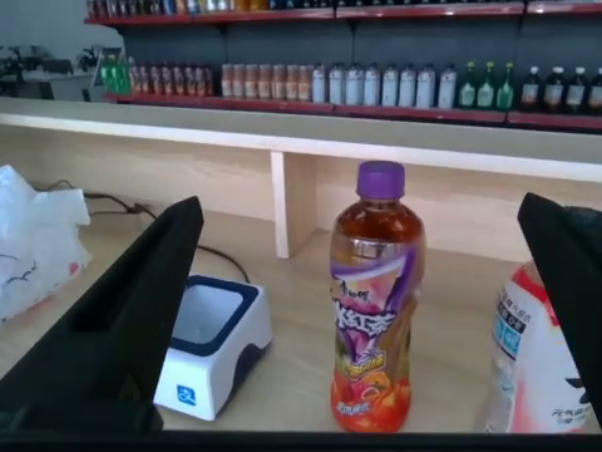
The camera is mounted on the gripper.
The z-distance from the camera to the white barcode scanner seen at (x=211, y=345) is 0.348 m.
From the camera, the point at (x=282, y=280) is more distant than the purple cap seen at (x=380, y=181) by 0.306 m.
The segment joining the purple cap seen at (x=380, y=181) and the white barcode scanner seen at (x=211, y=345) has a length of 0.209 m.
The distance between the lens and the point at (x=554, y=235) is 0.096 m.
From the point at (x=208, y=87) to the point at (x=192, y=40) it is 0.392 m.
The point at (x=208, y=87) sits 2.279 m from the camera.
